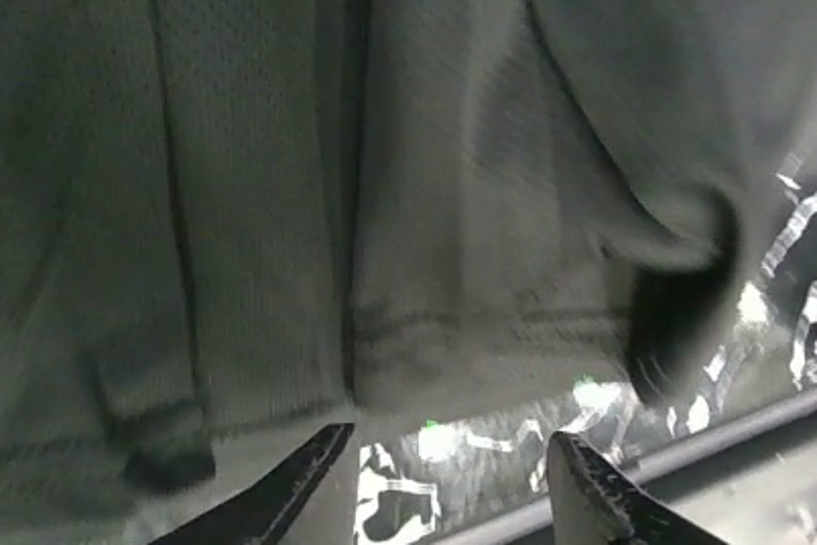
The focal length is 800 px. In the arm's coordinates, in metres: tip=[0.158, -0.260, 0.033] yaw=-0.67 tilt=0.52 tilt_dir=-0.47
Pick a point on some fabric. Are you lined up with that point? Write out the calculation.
Fabric: at (212, 157)
Spot straight below the gripper: (392, 365)
Error right in the picture ~ -0.026 m
Error up in the picture ~ 0.056 m
Picture right, in the arm's axes = (cos(yaw), sin(yaw)) = (cos(-0.67), sin(-0.67)) = (0.784, -0.621)
Picture up, in the arm's axes = (-sin(yaw), cos(yaw)) = (0.621, 0.784)
Move = error right * picture right + error up * picture up = -0.026 * (0.784, -0.621) + 0.056 * (0.621, 0.784) = (0.014, 0.060) m
Target = tip + move = (0.158, -0.260) + (0.014, 0.060) = (0.172, -0.200) m
Distance to move = sqrt(0.014**2 + 0.060**2) = 0.062 m
Lined up (within 0.02 m)? 0.062 >= 0.02, so no
